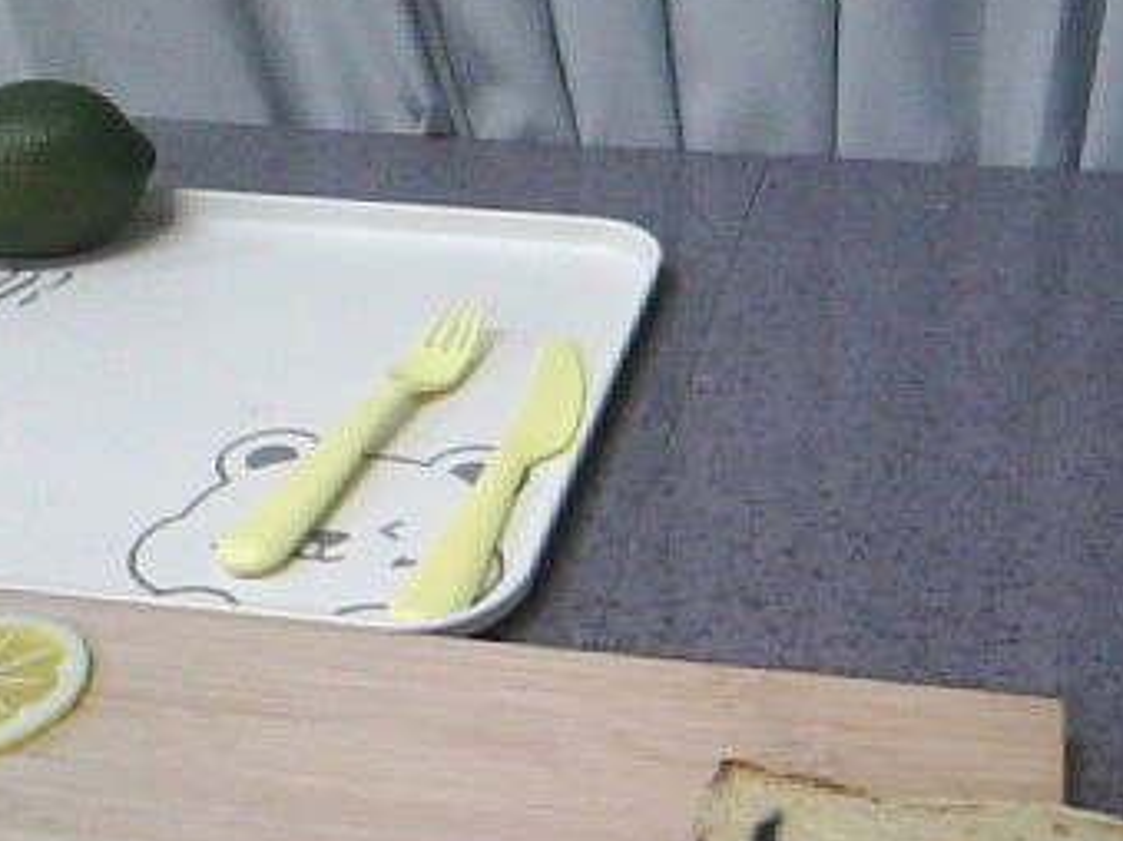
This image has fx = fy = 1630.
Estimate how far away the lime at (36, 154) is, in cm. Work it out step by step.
True span ≈ 6.6 cm
Edge pixels: (36, 81), (36, 256)
Apparent span = 256 - 81 = 175 px
Depth = focal length × true span / apparent span = 1630 × 6.6 / 175 = 61.5 cm
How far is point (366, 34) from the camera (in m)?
0.745
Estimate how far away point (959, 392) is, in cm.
57.8
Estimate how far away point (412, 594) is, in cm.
47.4
